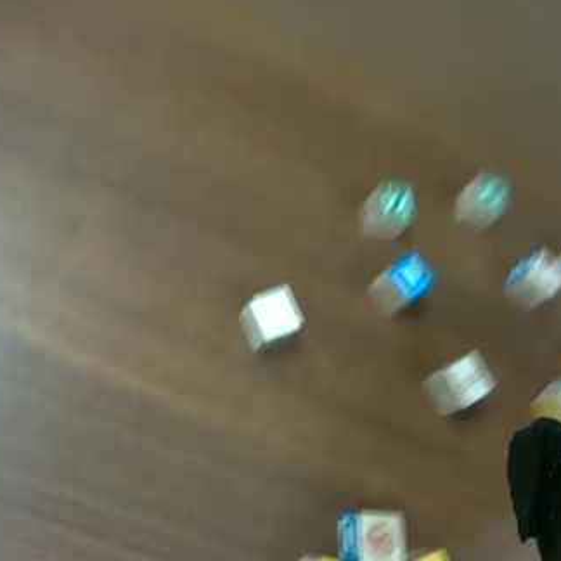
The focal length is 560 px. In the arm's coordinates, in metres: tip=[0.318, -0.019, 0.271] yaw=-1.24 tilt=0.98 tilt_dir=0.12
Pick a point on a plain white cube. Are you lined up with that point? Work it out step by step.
Plain white cube: pixel (270, 312)
Spot straight below the gripper: (110, 519)
Offset right in the image: about 0.092 m
Offset up in the image: about 0.133 m
Image right, in the arm's axes = (cos(yaw), sin(yaw)) = (cos(-1.24), sin(-1.24)) = (0.325, -0.946)
Image up, in the arm's axes = (-sin(yaw), cos(yaw)) = (0.946, 0.325)
Move = offset right * image right + offset up * image up = 0.092 * (0.325, -0.946) + 0.133 * (0.946, 0.325) = (0.156, -0.044) m
New position = tip + move = (0.318, -0.019) + (0.156, -0.044) = (0.474, -0.063) m
Length of the move = sqrt(0.156^2 + (-0.044)^2) = 0.162 m
Lined up (within 0.02 m)? 0.162 >= 0.02, so no
